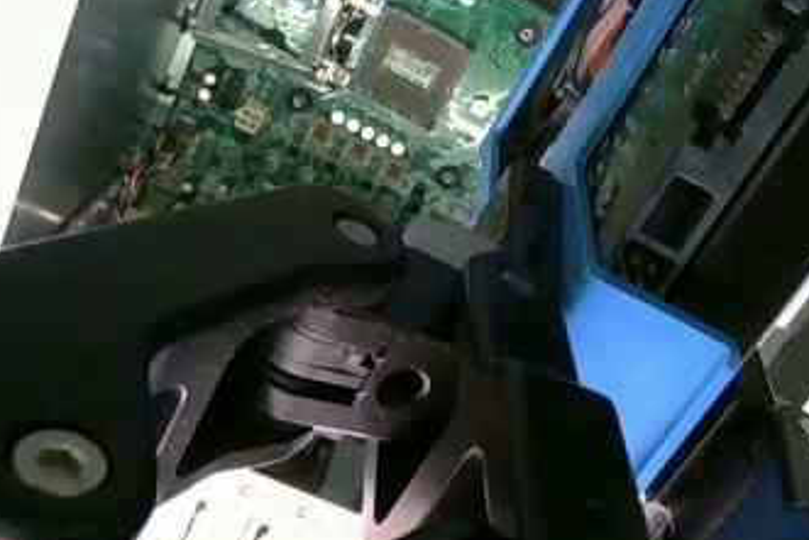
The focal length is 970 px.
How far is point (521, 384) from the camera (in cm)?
9.5
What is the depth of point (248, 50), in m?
0.411
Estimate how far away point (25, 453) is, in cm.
6.7
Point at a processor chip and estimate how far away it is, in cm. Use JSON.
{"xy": [414, 62], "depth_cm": 42.2}
